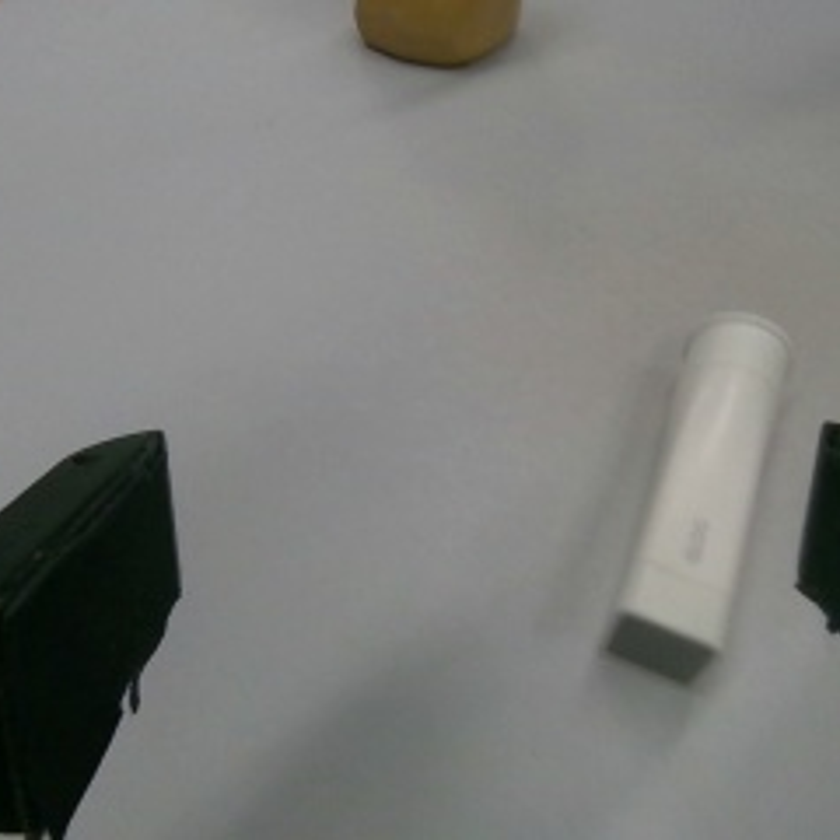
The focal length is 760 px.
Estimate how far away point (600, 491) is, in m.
0.181
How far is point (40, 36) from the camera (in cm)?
33.6
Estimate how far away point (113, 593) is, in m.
0.078
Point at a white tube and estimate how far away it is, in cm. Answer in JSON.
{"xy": [708, 491], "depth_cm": 15.6}
